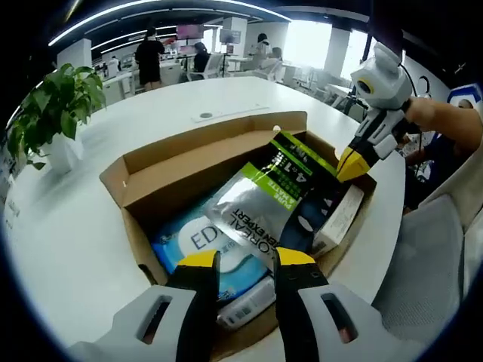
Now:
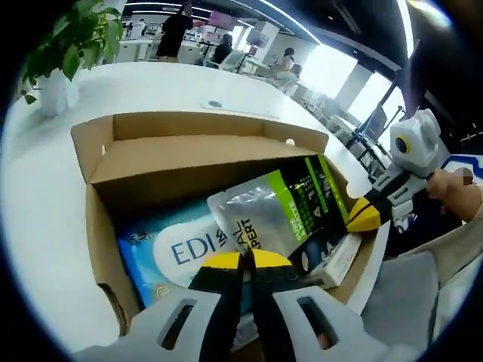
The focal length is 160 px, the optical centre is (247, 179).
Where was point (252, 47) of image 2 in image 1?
[228, 45]
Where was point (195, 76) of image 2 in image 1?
[182, 94]
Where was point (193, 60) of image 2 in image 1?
[177, 77]
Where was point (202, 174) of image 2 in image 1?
[199, 179]
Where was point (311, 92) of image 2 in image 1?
[300, 69]
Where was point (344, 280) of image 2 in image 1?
[344, 238]
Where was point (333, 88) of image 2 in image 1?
[320, 59]
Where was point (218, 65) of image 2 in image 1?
[202, 74]
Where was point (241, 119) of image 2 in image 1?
[229, 122]
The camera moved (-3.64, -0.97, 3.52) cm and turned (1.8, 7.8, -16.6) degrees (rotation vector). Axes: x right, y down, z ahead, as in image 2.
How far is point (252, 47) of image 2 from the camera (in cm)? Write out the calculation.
Match in image 1: (228, 45)
Lens distortion: too large to triangulate
Depth by eye ≈ 270.9 cm
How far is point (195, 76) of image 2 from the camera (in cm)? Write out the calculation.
Match in image 1: (182, 94)
Lens distortion: too large to triangulate
Depth by eye ≈ 55.2 cm
